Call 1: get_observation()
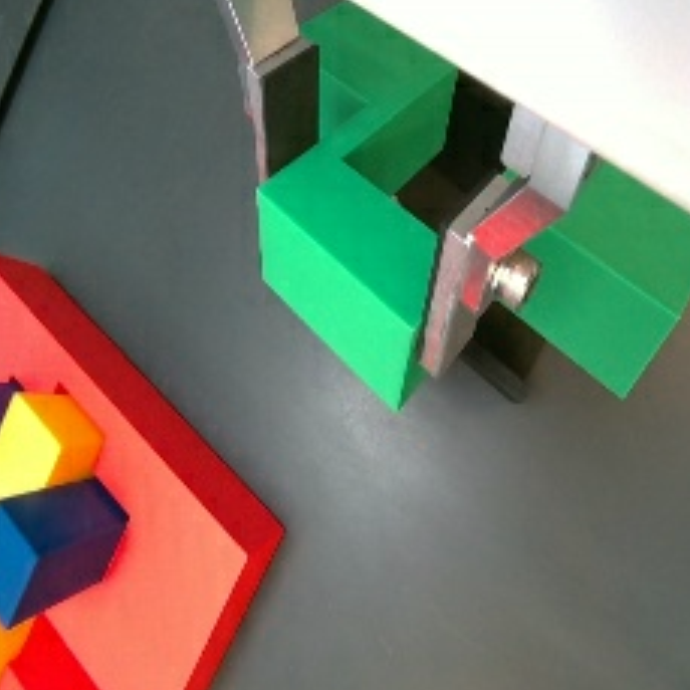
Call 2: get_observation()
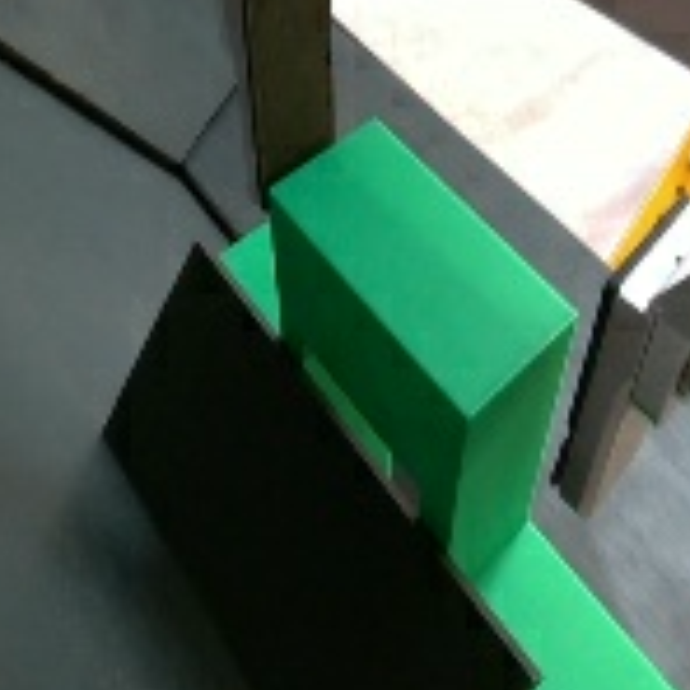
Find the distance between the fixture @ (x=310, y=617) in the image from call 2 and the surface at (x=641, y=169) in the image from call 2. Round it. about 52 cm
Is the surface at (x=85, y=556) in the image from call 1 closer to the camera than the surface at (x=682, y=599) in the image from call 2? yes
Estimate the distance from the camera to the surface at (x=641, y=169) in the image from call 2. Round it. about 59 cm
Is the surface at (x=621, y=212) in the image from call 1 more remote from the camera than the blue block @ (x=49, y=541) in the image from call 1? no
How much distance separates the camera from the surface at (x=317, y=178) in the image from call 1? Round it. about 16 cm
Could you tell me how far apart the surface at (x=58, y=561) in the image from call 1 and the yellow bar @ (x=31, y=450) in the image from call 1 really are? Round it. about 5 cm
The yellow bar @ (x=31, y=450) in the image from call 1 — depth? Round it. about 23 cm
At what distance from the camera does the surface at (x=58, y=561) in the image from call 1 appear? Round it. about 21 cm
